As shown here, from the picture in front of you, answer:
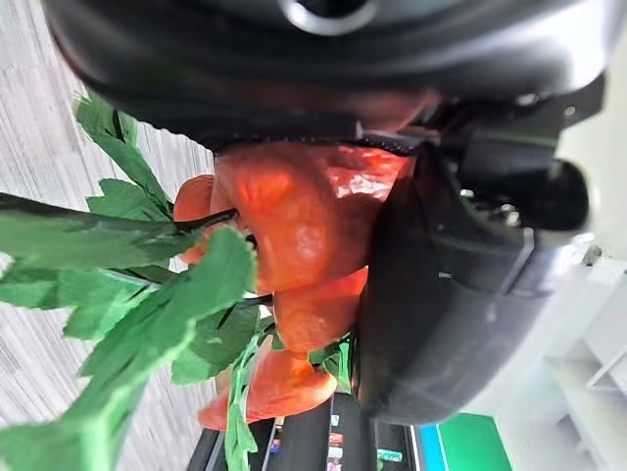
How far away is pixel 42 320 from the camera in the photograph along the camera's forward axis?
2.790 feet

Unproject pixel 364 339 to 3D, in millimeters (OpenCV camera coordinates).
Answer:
(9, 23, 75)

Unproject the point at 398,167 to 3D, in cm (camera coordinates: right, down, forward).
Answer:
(1.7, -2.0, 7.3)

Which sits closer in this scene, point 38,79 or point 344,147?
point 344,147

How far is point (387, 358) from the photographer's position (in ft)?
0.229

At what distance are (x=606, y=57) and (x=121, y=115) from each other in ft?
0.361

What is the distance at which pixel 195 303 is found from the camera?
0.065m

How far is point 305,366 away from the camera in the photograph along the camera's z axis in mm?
144

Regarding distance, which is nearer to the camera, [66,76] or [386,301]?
[386,301]

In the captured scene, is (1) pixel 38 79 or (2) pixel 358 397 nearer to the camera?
(2) pixel 358 397

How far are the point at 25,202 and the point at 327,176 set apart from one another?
0.073 metres

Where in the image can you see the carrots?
(298,221)

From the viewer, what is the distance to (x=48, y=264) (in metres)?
0.068

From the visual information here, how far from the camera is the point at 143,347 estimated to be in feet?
0.197

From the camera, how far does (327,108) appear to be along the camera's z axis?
5.3 cm

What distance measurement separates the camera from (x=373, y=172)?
7.1 centimetres

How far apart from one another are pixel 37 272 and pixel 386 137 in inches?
3.49

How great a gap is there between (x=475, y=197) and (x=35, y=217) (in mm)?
95
